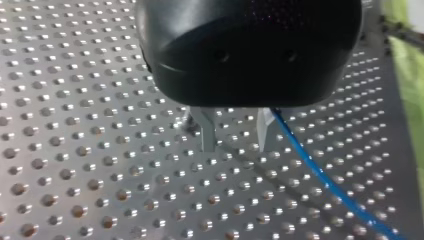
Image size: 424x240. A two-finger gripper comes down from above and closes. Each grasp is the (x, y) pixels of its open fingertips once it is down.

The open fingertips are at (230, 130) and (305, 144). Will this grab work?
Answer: Yes

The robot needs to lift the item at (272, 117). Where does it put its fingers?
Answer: [[302, 145], [303, 174]]

